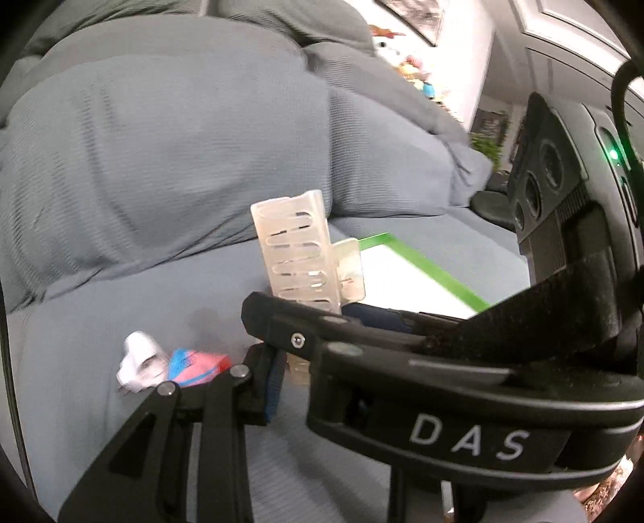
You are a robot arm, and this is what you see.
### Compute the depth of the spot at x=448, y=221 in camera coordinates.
Looks like 0.804 m.

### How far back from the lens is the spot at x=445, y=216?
The spot at x=445, y=216 sits about 0.851 m away.

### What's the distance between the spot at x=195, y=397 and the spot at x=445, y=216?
Approximately 0.967 m.

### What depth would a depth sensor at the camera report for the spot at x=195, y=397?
Its depth is about 0.070 m.

